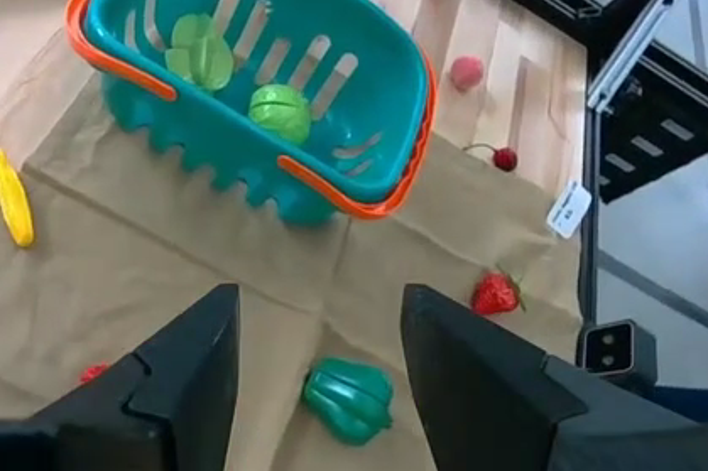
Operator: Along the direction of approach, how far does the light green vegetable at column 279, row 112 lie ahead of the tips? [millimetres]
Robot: Approx. 308 mm.
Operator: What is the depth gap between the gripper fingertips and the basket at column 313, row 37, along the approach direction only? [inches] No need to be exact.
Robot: About 14 in along the axis.
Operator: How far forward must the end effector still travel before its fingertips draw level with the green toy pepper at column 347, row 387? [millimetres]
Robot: The green toy pepper at column 347, row 387 is 187 mm ahead.
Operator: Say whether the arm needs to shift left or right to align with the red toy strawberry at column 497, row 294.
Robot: Should be right.
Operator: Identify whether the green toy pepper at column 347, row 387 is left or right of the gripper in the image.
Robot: I'd say right.
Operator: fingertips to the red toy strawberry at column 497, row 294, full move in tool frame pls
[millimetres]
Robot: Shift 158 mm to the right, 147 mm down and 285 mm forward.
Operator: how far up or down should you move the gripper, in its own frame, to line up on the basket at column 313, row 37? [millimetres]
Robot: For the arm to point straight at the basket at column 313, row 37, its up/down shift in the tool frame is 42 mm up.
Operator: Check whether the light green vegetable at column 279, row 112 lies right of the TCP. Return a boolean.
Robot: False
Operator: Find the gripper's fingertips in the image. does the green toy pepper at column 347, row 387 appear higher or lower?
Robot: The green toy pepper at column 347, row 387 is lower in the image.
